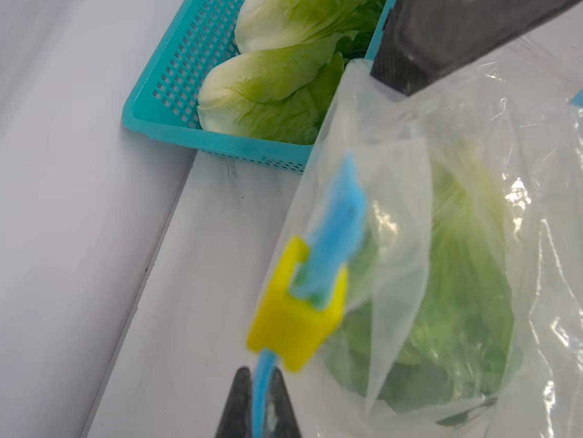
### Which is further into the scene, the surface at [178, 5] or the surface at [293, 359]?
Probably the surface at [178, 5].

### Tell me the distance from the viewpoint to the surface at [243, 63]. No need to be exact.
Estimated at 335 millimeters.

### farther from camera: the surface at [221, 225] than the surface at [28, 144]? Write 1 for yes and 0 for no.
1

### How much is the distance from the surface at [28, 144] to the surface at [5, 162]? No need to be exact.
23 millimeters

